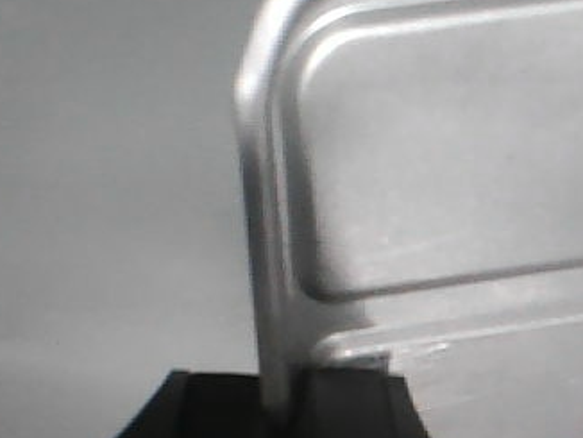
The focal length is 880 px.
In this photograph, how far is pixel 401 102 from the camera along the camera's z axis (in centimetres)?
12.9

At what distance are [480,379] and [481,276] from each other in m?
0.017

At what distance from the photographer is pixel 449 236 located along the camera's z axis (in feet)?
0.437

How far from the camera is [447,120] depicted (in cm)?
13.1

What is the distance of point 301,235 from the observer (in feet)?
0.413

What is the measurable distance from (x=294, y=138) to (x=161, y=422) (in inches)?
1.82

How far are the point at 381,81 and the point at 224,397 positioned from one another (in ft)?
0.169

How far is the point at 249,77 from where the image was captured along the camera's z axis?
115 millimetres

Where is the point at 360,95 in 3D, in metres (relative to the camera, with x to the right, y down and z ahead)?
(0.010, -0.018, 0.127)

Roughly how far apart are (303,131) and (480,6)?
31 mm

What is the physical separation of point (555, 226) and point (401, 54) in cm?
3.6

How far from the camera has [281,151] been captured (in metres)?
0.123

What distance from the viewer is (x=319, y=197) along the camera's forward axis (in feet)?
0.416

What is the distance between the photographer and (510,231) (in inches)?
5.35

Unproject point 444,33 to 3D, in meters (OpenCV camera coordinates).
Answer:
(0.022, -0.026, 0.127)

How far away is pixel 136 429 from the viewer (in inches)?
3.78

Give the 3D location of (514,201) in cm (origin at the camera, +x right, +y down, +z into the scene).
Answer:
(3.4, -0.3, 13.6)
